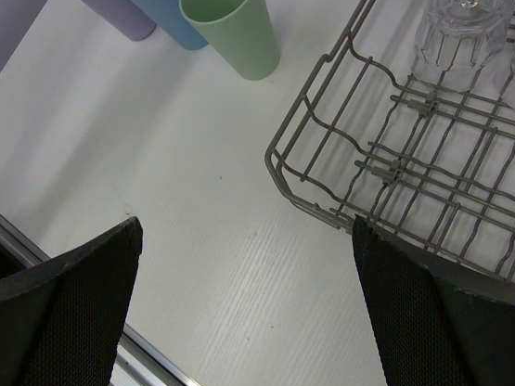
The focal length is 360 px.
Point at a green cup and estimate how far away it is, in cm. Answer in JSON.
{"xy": [233, 13], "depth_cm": 34.5}
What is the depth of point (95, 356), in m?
0.105
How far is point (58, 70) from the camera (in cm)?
62.0
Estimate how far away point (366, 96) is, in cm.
40.7
